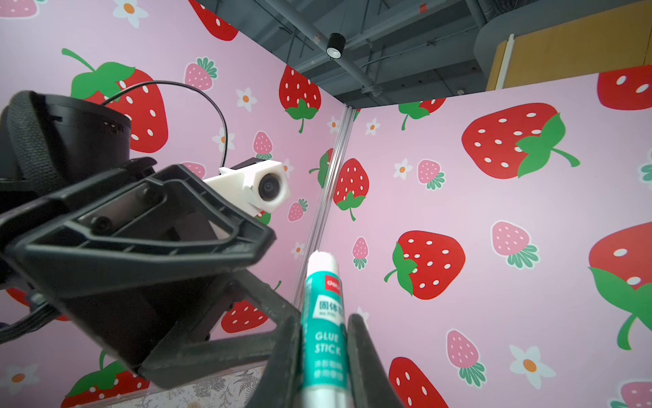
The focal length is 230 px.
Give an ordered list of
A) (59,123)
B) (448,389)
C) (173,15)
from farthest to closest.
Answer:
(173,15) > (448,389) > (59,123)

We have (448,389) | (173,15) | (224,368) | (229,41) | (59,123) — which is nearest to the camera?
(224,368)

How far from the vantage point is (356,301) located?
708 mm

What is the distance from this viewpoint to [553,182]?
433 mm

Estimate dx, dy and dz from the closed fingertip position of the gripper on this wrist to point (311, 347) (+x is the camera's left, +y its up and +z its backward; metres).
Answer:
(0.004, 0.010, 0.027)

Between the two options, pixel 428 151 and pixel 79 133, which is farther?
pixel 428 151

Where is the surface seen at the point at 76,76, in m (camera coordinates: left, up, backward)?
(0.495, 0.232, -0.458)

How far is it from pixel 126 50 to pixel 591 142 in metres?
0.938

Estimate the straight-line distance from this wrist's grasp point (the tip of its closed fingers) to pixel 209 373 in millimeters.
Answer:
63

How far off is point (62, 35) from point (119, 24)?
0.098 meters

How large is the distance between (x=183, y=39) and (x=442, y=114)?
0.690m

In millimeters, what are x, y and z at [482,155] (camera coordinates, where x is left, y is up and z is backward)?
(-378, 98, -535)

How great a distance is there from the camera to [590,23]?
4.291 ft

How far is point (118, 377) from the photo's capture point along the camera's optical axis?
1.899 ft

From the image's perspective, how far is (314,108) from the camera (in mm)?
802

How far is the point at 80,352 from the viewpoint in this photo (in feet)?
1.731

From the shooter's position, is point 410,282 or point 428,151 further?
point 428,151

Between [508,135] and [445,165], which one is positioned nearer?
[508,135]

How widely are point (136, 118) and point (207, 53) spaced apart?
0.228 m

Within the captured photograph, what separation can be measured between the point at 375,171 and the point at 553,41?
165.6cm

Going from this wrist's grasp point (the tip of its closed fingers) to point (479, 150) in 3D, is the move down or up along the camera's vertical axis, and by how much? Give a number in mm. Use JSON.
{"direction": "up", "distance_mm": 160}

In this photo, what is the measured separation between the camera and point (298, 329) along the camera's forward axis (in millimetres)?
72

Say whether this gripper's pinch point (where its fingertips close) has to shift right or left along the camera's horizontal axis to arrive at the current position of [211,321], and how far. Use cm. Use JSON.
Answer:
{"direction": "left", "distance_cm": 6.1}

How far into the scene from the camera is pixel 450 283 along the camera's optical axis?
0.526 meters

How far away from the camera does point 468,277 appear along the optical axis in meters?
0.503

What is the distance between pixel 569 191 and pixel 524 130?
0.144 m

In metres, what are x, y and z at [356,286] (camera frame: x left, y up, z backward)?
(-0.109, -0.252, -0.721)
